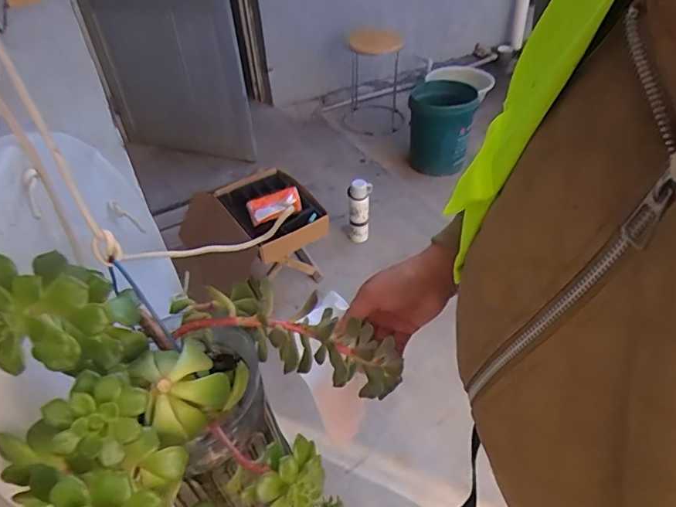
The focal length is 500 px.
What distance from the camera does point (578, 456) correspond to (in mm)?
245

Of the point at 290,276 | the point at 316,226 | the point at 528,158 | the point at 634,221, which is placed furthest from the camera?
the point at 290,276

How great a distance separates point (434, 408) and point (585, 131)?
1.375m

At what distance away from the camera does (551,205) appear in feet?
0.821

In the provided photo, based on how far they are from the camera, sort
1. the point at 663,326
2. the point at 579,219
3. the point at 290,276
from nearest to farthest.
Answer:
the point at 663,326, the point at 579,219, the point at 290,276

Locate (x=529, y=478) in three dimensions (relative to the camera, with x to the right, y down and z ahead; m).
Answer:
(0.102, 0.120, 0.274)

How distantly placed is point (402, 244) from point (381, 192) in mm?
262

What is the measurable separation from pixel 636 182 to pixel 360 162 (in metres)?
2.532

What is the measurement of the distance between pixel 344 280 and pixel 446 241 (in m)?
1.543

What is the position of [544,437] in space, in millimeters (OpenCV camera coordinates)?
(105, 94, 263)

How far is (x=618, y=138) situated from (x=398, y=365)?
14.5 cm

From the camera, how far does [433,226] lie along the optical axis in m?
2.404

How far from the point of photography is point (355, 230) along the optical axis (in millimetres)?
2125

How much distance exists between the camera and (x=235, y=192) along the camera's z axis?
1857 millimetres

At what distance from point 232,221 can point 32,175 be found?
1.773 metres

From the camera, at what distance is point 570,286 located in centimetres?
24.6

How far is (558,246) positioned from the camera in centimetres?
24.9

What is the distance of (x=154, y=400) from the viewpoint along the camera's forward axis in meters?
0.173

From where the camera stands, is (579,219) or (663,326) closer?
(663,326)

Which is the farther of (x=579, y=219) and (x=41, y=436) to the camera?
(x=579, y=219)

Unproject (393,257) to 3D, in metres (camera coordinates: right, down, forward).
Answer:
(0.248, 0.019, 2.280)

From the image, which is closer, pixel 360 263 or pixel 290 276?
pixel 290 276

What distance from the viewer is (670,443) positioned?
18.9 cm
